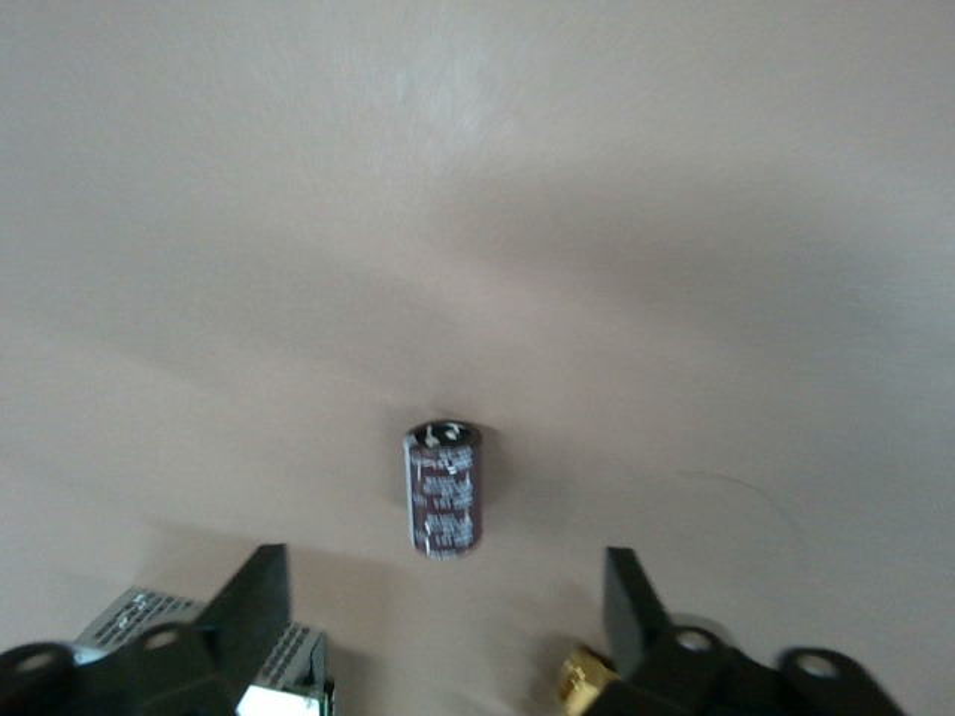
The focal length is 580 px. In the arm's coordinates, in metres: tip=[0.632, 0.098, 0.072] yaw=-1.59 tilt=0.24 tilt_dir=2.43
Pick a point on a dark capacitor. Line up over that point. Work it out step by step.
Dark capacitor: pixel (443, 488)
Spot straight below the gripper: (481, 477)
Gap right in the image ≈ -0.013 m
Gap up in the image ≈ 0.000 m
Image right, in the arm's axes = (cos(yaw), sin(yaw)) = (cos(-1.59), sin(-1.59)) = (-0.019, -1.000)
Image up, in the arm's axes = (-sin(yaw), cos(yaw)) = (1.000, -0.019)
Move = gap right × image right + gap up × image up = -0.013 × (-0.019, -1.000) + 0.000 × (1.000, -0.019) = (0.000, 0.013) m
New position = tip + move = (0.632, 0.098) + (0.000, 0.013) = (0.632, 0.111) m
Distance to move = √(0.000² + 0.013²) = 0.013 m
Lined up to begin with (within 0.02 m)? 0.013 < 0.02, so yes
